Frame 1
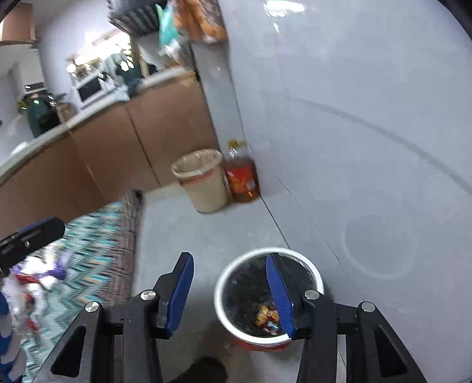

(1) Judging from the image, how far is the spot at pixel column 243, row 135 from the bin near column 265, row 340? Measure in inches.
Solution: 37.5 inches
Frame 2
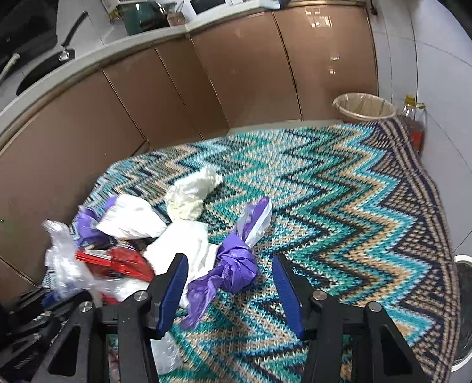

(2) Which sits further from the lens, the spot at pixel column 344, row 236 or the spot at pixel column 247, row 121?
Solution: The spot at pixel column 247, row 121
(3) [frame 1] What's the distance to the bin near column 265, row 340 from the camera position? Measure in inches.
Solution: 11.8 inches
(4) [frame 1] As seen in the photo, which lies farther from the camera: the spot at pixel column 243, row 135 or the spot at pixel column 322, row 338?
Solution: The spot at pixel column 243, row 135
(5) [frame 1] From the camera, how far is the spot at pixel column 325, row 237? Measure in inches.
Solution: 16.9 inches
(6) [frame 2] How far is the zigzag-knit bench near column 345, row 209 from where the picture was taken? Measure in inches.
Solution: 6.1 inches
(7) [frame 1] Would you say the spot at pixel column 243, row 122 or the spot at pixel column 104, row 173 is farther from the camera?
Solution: The spot at pixel column 104, row 173
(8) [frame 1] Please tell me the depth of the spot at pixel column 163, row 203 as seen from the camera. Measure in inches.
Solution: 49.3 inches
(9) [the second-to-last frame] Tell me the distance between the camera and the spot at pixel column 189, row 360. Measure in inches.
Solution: 17.3 inches
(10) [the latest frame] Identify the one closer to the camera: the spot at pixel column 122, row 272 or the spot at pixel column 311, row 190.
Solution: The spot at pixel column 122, row 272
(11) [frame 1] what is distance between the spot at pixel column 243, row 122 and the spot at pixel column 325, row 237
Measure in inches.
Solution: 28.9 inches
